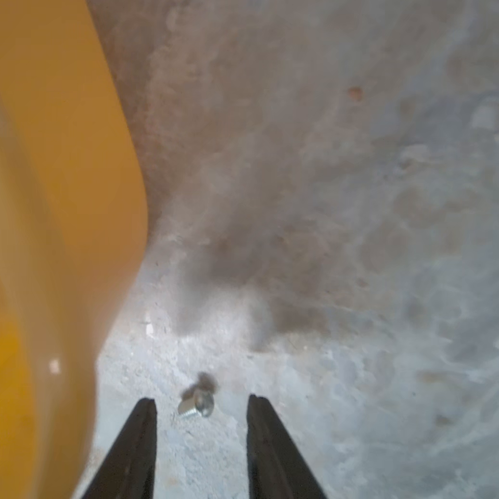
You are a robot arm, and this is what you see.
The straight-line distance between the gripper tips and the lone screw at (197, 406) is 2.7 centimetres.
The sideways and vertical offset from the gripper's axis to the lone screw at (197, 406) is 0.2 centimetres left and 2.1 centimetres down.
